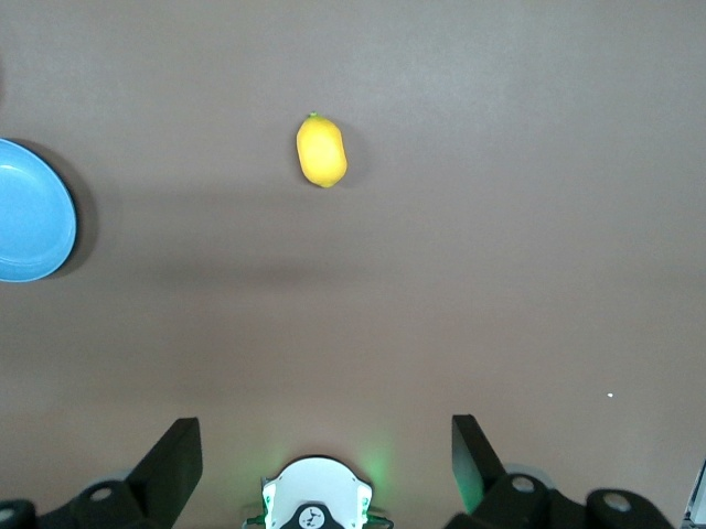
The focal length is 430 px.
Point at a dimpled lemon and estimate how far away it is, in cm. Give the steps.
Pixel: (320, 140)
Opposite edges: (313, 112), (328, 187)
Apparent size = √((328 - 313)² + (187 - 112)²) = 76 px
Real size ≈ 9.4 cm
Depth = focal length · real size / apparent size = 430 · 9.4 / 76 = 53.2 cm
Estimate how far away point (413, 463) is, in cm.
73.6
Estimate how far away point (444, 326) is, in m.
0.652
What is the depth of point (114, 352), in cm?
67.1
